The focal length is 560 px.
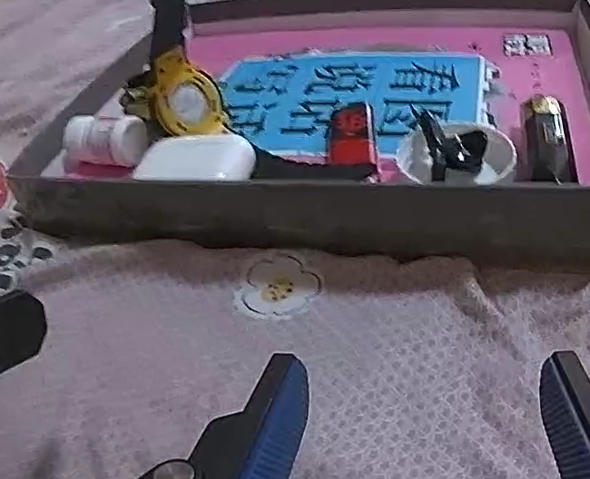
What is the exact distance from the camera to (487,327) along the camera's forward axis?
19.2 centimetres

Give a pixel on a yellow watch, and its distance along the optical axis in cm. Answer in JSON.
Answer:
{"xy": [184, 101], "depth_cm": 28.8}

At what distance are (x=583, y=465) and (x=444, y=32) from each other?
336 mm

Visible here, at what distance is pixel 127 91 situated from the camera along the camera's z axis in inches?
11.86

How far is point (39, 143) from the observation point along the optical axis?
0.29 meters

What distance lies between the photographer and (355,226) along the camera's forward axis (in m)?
0.21

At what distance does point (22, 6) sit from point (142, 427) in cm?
62.3

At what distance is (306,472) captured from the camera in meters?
0.17

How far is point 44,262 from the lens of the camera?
260 millimetres

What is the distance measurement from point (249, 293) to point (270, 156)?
2.79 inches

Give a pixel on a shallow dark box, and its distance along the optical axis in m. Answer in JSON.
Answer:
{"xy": [343, 214], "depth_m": 0.212}

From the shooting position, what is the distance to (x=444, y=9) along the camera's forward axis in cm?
35.9

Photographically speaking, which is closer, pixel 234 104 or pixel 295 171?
pixel 295 171

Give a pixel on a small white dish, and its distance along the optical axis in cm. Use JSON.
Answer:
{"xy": [496, 162], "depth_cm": 21.7}

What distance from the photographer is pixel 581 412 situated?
8.7 centimetres

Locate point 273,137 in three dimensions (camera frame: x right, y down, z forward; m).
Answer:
(-0.012, -0.053, 0.290)

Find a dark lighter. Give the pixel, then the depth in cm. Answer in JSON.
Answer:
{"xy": [547, 137], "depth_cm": 21.0}

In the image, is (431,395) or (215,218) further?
(215,218)

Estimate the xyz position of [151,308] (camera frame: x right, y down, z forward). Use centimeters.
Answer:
(-6.3, 2.9, 23.3)

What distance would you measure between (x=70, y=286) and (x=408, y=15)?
28.5 centimetres

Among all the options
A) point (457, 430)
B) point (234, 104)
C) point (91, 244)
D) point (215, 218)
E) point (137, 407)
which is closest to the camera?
point (457, 430)

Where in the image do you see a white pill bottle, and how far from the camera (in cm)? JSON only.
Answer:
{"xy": [103, 137], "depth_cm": 28.8}

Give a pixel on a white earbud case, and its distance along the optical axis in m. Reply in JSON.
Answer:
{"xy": [198, 160], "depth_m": 0.252}
